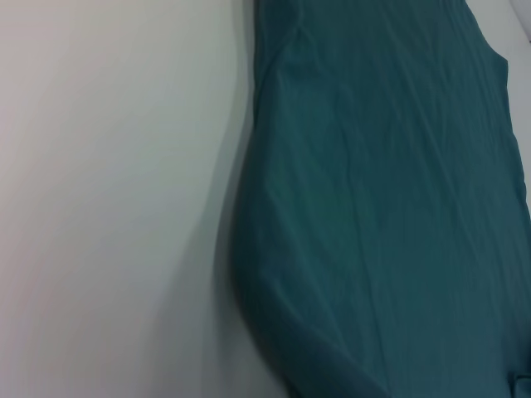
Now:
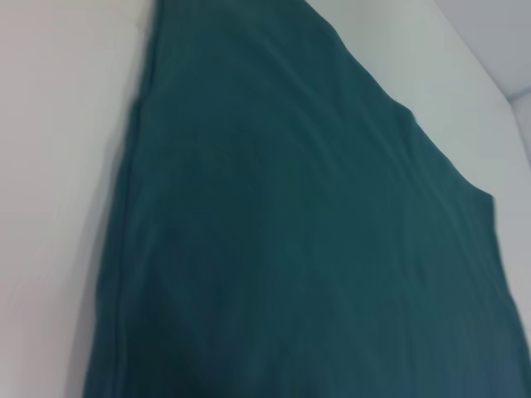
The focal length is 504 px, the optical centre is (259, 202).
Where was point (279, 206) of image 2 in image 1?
[373, 62]
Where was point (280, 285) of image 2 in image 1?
[377, 122]
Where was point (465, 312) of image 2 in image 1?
[500, 198]
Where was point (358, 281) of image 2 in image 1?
[427, 142]
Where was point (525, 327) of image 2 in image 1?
out of view
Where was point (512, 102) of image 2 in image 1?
out of view
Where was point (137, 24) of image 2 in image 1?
out of view
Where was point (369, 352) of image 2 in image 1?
[436, 197]
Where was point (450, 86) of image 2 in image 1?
[487, 13]
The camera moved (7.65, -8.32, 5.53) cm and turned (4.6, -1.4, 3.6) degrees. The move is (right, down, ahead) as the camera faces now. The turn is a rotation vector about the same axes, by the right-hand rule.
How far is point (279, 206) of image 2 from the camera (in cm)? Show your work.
Same point in image 1: (373, 62)
Lens distortion: small
Without the rotation = (373, 62) rotated by (-4.6, 1.4, -3.6) degrees = (376, 97)
Parallax in y = 97 - 206 = -109 px
Pixels from centre = 97 - 202 = -105 px
Depth = (focal length * move down - pixels from centre * move ahead) / parallax = (504 * (-8.32) - (-105) * 5.53) / (-109) = (-4193.28 - (-580.65)) / (-109) = -3612.63 / (-109) = 33.1 cm
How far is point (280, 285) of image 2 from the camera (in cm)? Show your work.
Same point in image 1: (377, 122)
Lens distortion: small
Without the rotation = (377, 122) rotated by (-4.6, 1.4, -3.6) degrees = (385, 155)
Parallax in y = 155 - 285 = -130 px
Pixels from centre = 155 - 202 = -47 px
Depth = (focal length * move down - pixels from centre * move ahead) / parallax = (504 * (-8.32) - (-47) * 5.53) / (-130) = (-4193.28 - (-259.91)) / (-130) = -3933.37 / (-130) = 30.3 cm
